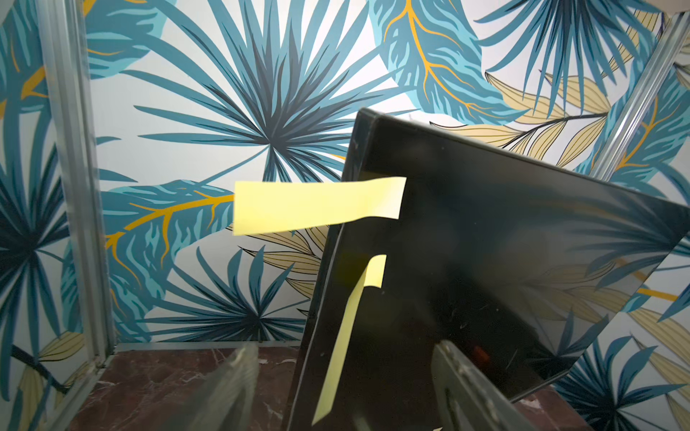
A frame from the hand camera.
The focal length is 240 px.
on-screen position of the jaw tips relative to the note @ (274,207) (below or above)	Below.
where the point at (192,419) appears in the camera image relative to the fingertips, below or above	Below.
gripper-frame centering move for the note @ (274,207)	Left 24 mm; up 54 mm.
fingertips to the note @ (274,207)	60 mm.
